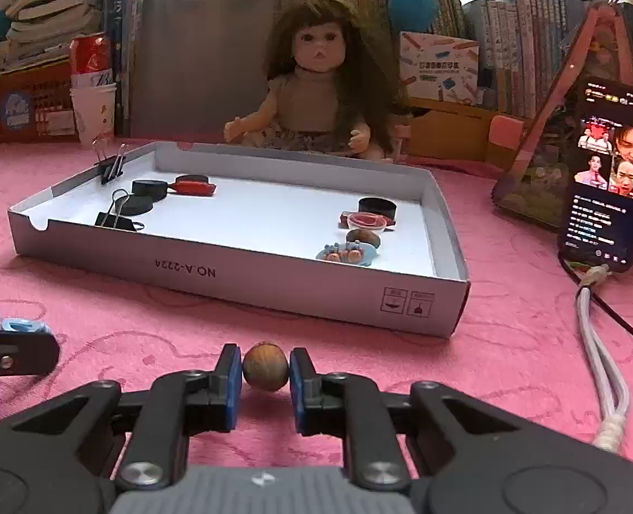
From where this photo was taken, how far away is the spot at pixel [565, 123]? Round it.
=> Roughly 34 centimetres.
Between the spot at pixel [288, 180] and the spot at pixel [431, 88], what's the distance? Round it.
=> Close to 28 centimetres.
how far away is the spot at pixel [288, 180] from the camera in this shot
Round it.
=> That's 42 centimetres.
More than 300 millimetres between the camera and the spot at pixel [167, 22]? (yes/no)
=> yes
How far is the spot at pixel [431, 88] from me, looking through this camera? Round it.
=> I'd say 54 centimetres.
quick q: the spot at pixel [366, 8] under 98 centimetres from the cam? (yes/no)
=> yes
